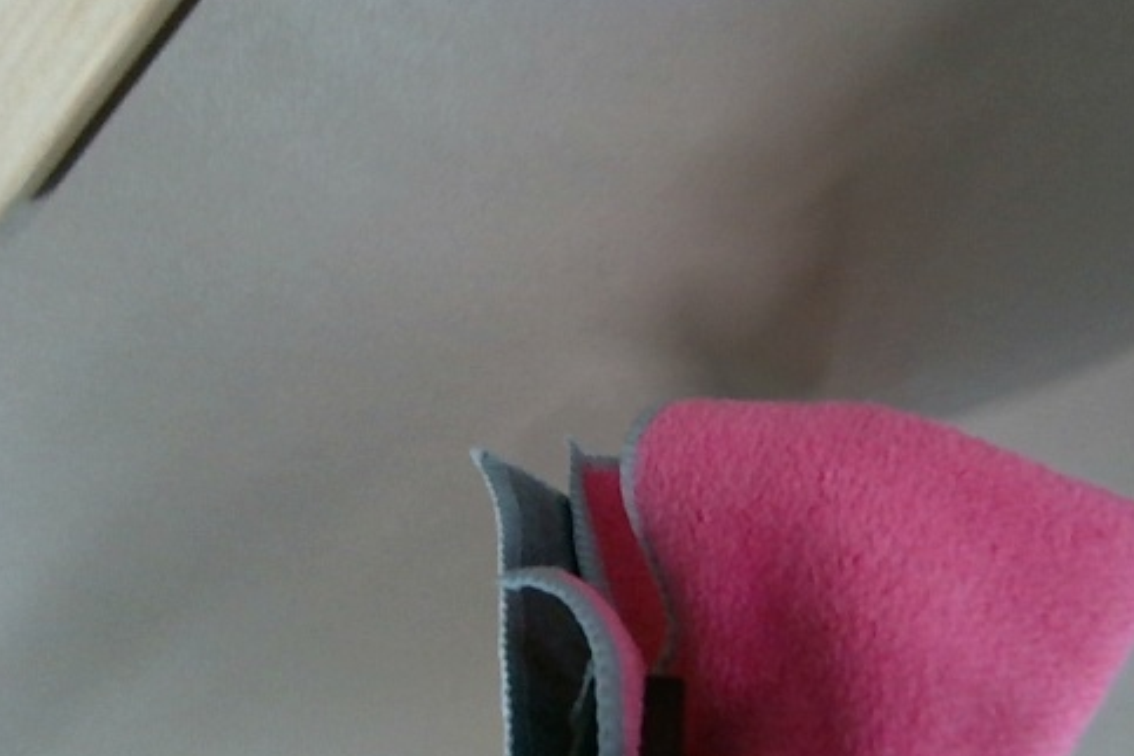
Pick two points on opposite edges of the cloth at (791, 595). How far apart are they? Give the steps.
True size: about 8.4 cm
Edge pixels: (625, 528), (1091, 716)
Size in the image = sqrt((1091 - 625)^2 + (716 - 528)^2) = 502 px
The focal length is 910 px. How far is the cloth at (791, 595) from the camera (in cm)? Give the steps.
Depth = focal length * true size / size in the image = 910 * 8.4 / 502 = 15.2 cm
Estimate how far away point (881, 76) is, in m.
0.22
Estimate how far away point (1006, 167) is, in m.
0.23
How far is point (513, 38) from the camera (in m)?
0.22
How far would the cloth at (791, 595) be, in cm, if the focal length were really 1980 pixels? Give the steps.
Depth = focal length * true size / size in the image = 1980 * 8.4 / 502 = 33.1 cm
